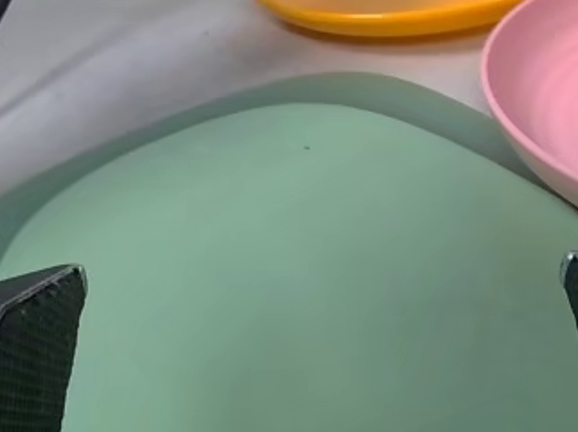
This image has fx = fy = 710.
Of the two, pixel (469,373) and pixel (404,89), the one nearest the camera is pixel (469,373).
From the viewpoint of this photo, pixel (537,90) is 25.4cm away.
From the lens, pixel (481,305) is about 19.1cm away.
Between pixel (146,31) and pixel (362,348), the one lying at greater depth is pixel (146,31).
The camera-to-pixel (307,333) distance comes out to 19.5cm.
